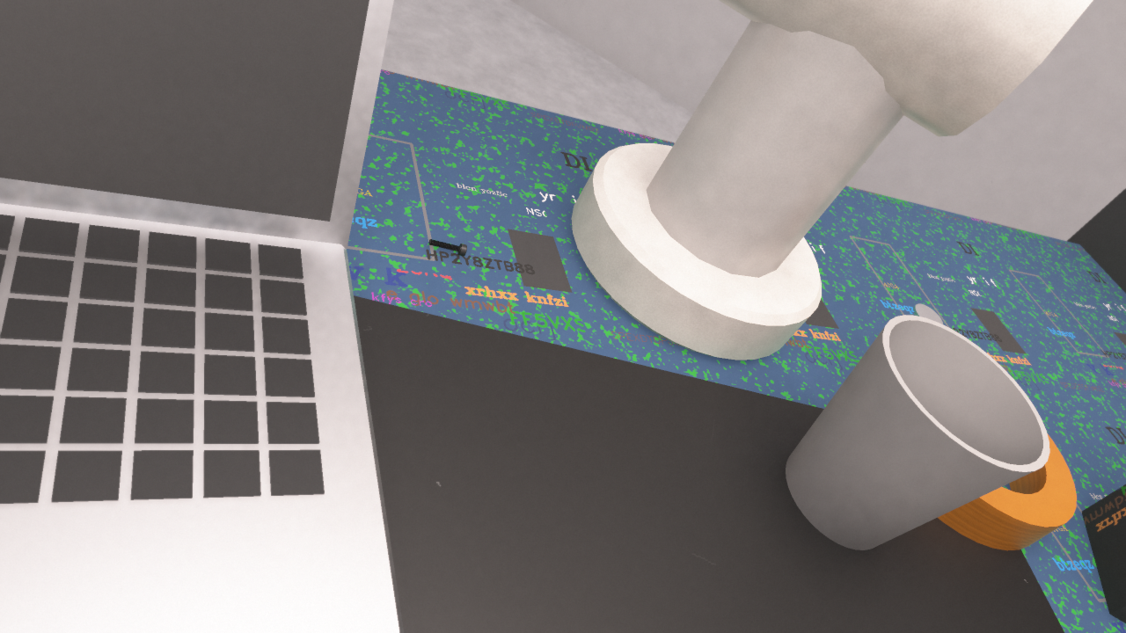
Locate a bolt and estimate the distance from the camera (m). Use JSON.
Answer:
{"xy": [449, 246], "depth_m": 0.375}

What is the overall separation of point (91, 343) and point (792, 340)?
13.46 inches

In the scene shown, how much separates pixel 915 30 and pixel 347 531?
27.3 centimetres

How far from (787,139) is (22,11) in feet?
0.952

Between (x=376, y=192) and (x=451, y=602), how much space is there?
0.678ft

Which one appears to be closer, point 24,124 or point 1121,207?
point 24,124

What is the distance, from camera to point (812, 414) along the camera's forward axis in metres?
0.409

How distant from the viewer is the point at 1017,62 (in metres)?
0.296

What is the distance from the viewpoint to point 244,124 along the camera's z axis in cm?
29.6

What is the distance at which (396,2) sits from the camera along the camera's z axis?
2.254 meters

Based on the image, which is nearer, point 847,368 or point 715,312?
point 715,312

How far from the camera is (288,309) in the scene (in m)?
0.295

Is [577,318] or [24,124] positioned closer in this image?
[24,124]

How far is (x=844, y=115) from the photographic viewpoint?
1.121 feet

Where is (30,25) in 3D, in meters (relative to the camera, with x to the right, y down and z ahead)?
(-0.172, -0.094, 0.257)

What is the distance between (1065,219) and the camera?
2.373 m

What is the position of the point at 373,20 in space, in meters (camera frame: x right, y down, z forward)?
(-0.071, -0.111, 0.300)

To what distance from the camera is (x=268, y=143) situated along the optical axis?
0.303 m
